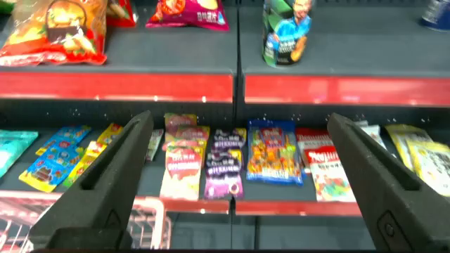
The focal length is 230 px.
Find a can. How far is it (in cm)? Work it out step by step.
Position in the image: (286, 20)
Endpoints: (263, 32), (307, 33)
Apparent size = √((307 - 263)² + (33 - 32)²) = 44 px
Real size ≈ 6.1 cm
Depth = focal length × real size / apparent size = 230 × 6.1 / 44 = 31.9 cm
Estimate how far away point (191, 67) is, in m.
0.34
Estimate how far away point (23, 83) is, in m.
0.36
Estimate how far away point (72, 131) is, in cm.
79.9
